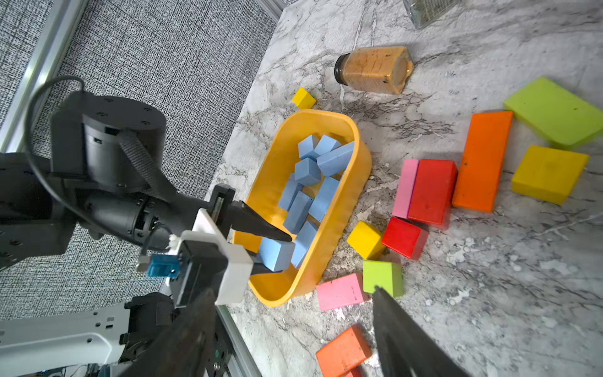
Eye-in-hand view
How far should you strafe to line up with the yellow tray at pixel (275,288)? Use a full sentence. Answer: With respect to the gripper tips, the lateral displacement of the yellow tray at pixel (275,288) is 0.028 meters left.
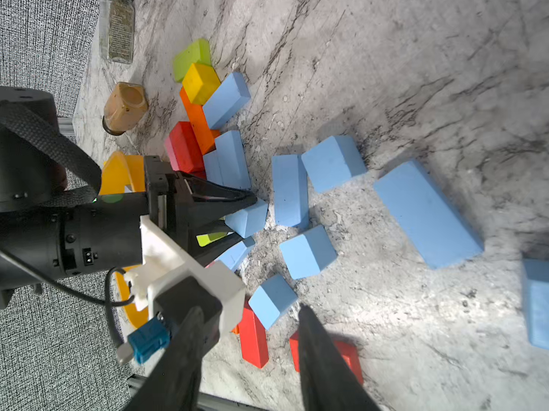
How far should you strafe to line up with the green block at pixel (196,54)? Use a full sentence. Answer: With respect to the gripper tips, the lateral displacement of the green block at pixel (196,54) is 0.067 meters left.
